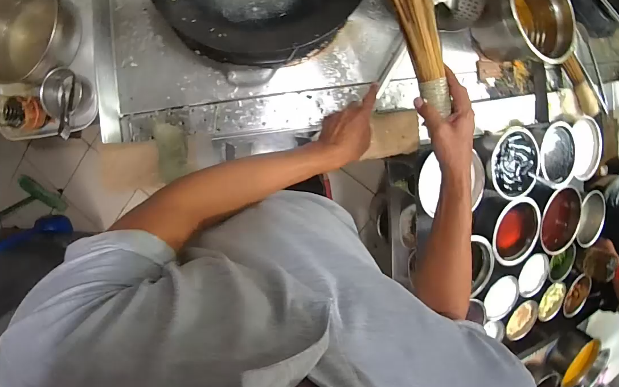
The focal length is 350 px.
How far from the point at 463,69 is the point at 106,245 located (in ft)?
2.677

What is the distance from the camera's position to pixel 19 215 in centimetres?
132.0

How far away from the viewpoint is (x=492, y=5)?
0.661 metres

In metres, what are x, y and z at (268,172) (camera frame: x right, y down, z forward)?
(-0.054, -0.028, 0.466)

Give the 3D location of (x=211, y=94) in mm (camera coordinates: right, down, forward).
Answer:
(-212, -213, 715)

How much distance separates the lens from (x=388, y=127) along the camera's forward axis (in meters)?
0.734

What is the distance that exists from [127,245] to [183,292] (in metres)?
0.087

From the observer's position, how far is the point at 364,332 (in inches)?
10.14

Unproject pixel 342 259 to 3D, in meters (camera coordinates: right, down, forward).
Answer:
(0.036, 0.069, 0.361)

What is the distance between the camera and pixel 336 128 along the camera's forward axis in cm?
56.3

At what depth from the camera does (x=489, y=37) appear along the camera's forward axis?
72.5 centimetres

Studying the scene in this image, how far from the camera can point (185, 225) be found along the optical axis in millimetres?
396

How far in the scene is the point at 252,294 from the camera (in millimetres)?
265

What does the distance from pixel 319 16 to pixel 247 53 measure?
5.88 inches

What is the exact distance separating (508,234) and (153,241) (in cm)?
73.4

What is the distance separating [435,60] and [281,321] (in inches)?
15.93

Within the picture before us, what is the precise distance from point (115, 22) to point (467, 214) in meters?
0.809

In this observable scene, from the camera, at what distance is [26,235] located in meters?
1.316
